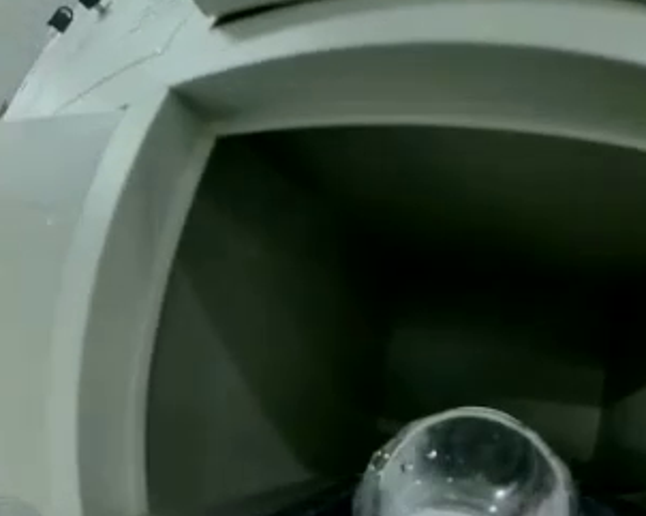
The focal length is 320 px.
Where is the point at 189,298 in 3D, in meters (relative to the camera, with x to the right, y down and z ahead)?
(-0.060, 0.016, 0.153)

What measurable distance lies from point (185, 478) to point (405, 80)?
7.14 inches

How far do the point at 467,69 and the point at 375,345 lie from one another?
1.250ft

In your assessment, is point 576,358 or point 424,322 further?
point 424,322

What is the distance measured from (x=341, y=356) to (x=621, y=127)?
0.306 meters

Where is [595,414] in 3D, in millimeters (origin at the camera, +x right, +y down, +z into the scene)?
(350, 206, 289)

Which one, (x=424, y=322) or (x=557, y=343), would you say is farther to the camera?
(x=424, y=322)

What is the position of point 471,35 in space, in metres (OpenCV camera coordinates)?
(0.032, -0.059, 0.072)

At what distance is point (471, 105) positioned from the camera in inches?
3.32

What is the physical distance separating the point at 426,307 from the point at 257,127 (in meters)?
0.397

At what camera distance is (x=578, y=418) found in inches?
11.85

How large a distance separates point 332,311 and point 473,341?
0.237m

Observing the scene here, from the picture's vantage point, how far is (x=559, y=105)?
0.229ft

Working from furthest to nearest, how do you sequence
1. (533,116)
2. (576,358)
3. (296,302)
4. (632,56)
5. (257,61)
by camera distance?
(576,358) > (296,302) > (257,61) > (533,116) > (632,56)

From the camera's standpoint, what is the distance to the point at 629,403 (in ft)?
0.698

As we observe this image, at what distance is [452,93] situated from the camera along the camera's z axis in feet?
0.277

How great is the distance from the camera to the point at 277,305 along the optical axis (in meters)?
0.221

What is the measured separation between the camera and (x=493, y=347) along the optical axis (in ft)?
1.298

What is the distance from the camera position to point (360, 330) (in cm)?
37.2

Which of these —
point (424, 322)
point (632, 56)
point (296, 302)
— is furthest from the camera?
point (424, 322)

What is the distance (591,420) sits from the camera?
289 mm

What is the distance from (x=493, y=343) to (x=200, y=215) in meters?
0.399

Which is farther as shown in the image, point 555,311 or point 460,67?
point 555,311
